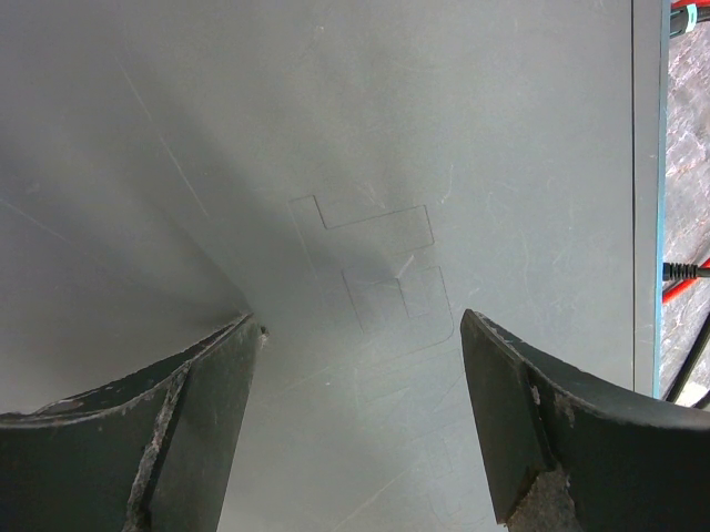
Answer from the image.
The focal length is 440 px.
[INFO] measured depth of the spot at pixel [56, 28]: 0.11 m
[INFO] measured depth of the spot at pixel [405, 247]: 0.17 m
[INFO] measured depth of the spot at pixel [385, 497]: 0.21 m
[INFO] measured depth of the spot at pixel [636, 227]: 0.21 m
